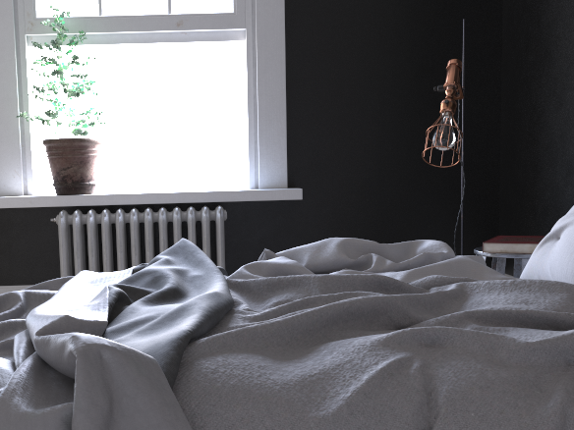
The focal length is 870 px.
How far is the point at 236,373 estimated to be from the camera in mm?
1700

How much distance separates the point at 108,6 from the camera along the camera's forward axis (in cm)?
541

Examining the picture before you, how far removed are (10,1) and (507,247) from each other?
11.0ft

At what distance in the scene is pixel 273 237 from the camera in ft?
18.7

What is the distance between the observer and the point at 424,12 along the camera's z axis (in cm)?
572

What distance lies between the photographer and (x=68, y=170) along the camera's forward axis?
17.1 ft

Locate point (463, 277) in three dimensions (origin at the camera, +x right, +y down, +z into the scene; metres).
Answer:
(0.52, 0.19, 2.63)

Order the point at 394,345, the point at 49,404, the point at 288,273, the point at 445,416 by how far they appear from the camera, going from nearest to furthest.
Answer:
1. the point at 49,404
2. the point at 445,416
3. the point at 394,345
4. the point at 288,273

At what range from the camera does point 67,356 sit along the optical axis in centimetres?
152

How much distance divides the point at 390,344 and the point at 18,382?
2.53ft

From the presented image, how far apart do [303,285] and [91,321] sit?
3.08ft

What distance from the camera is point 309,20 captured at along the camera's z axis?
564 cm

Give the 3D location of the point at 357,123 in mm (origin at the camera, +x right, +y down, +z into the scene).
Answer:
(444, -584, 5711)

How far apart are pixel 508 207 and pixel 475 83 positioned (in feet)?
2.69

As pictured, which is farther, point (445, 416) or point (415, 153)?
point (415, 153)

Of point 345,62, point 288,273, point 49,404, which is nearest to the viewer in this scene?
point 49,404

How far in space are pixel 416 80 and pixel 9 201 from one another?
8.77 feet

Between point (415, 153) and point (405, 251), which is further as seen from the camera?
point (415, 153)

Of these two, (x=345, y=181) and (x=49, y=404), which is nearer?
(x=49, y=404)

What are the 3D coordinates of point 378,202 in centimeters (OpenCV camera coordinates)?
(59, -8, 575)

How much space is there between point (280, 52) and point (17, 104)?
166cm

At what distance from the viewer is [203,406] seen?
161cm

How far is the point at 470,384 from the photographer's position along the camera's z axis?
5.59 feet
